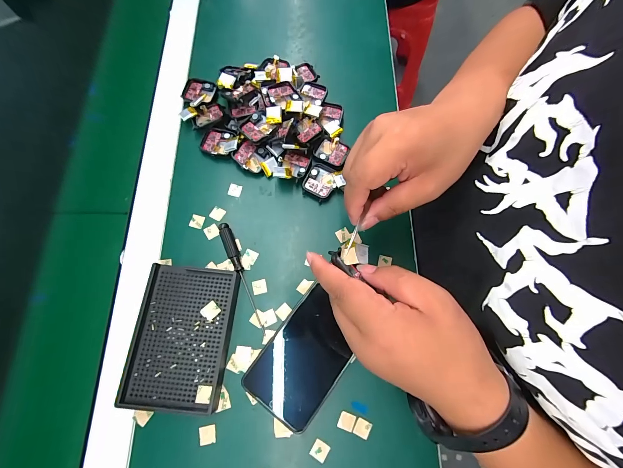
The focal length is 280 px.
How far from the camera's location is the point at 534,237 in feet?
0.659

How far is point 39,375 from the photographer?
361 millimetres

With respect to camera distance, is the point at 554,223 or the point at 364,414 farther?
the point at 364,414

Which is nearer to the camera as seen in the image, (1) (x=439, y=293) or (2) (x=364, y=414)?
(1) (x=439, y=293)

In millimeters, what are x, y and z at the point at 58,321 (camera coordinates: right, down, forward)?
(-358, 124, 399)

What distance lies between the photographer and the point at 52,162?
1.072m

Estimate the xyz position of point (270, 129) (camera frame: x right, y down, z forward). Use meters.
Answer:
(-0.050, -0.128, 0.344)

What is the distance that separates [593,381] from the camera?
0.163 meters

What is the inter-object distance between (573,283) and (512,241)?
0.178 ft

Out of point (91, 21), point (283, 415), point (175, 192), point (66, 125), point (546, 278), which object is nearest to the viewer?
point (546, 278)

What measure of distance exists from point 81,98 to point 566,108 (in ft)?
4.678

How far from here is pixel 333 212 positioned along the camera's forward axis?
0.349 meters

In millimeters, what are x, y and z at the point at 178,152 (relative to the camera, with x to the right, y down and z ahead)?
(-171, -105, 362)

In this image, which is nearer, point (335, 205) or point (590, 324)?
point (590, 324)

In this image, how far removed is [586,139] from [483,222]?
9.3cm

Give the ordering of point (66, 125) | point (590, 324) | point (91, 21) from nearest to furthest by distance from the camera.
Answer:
point (590, 324) → point (91, 21) → point (66, 125)

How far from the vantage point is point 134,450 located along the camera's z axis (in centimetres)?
26.9

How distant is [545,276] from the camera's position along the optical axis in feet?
0.616

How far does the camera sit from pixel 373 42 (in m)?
0.440

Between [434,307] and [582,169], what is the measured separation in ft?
0.409

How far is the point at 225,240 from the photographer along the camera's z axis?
0.320 metres

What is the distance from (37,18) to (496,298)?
1384 millimetres

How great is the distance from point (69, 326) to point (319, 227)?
38.6 centimetres
